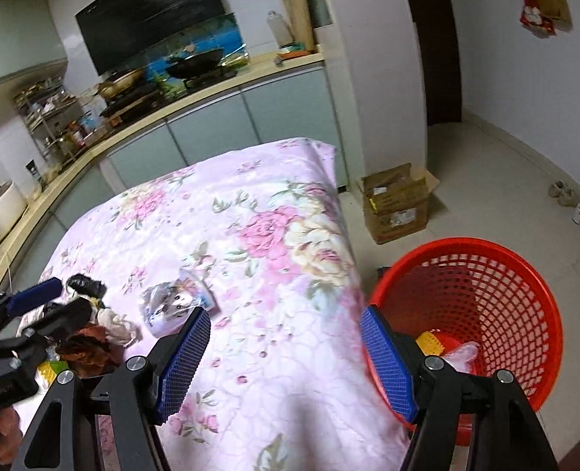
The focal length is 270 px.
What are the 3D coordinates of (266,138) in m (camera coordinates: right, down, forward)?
(-0.107, -0.452, 1.177)

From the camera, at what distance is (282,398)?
16.6cm

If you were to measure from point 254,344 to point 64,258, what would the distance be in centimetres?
51.8

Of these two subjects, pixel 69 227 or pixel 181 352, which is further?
pixel 69 227

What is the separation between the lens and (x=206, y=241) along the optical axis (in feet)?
1.086

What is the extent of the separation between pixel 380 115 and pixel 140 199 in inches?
34.62

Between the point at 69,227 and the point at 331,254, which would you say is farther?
the point at 69,227

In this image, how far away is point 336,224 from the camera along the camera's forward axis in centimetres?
31.3

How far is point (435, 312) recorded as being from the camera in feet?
1.018

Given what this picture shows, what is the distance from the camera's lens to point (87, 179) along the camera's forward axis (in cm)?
95.5

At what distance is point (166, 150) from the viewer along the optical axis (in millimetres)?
1108

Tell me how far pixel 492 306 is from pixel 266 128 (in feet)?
3.682

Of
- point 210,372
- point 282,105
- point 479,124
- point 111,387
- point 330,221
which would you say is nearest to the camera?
point 111,387

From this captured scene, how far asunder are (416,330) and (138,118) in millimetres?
1349

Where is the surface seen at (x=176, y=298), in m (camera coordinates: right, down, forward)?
(-0.113, 0.062, 0.243)

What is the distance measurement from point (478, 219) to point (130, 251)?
1.357 metres

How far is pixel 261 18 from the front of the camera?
3.903ft

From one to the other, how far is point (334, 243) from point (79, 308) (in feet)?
0.785

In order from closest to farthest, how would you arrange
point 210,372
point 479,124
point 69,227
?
point 210,372
point 69,227
point 479,124

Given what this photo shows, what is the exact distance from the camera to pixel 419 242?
3.512ft

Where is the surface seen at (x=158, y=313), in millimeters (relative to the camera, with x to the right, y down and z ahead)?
(-128, 76, 230)

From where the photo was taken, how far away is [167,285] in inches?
9.81

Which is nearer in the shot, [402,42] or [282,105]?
[402,42]
